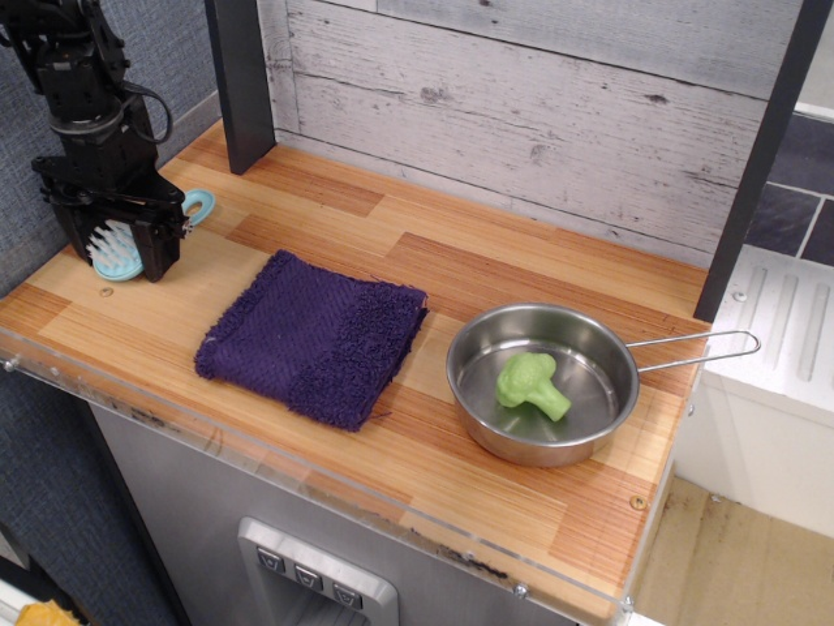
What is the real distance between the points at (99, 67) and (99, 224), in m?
0.12
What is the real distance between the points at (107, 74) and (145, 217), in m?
0.09
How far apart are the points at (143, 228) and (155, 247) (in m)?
0.01
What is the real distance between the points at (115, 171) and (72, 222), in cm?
5.6
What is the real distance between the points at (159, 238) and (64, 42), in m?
0.12
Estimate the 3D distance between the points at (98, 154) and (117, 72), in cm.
4.7
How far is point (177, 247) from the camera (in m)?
0.51
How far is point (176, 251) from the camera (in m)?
0.51
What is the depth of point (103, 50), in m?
0.41
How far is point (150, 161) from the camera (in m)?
0.49
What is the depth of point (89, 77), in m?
0.42
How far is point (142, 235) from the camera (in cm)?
47.3
